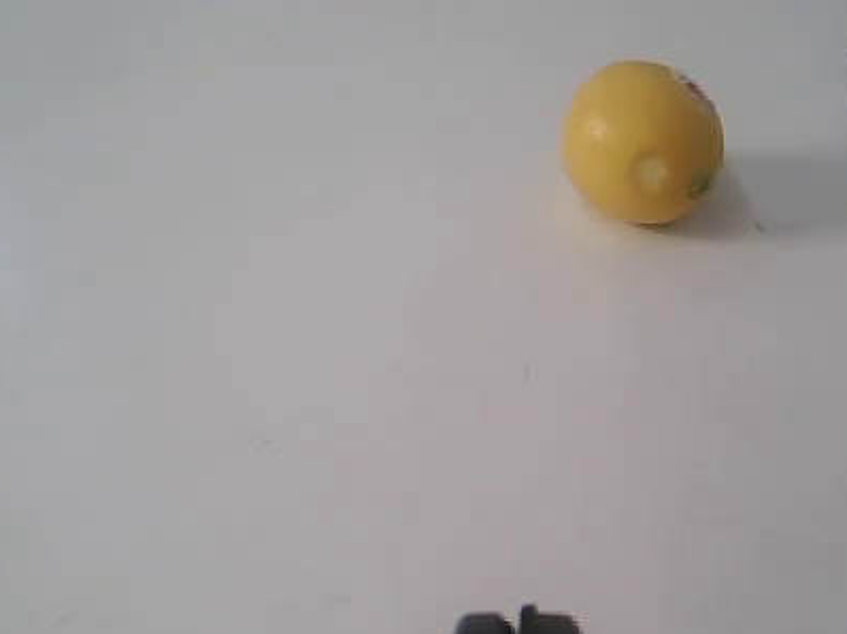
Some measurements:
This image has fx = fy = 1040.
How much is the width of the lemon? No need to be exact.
about 6 cm
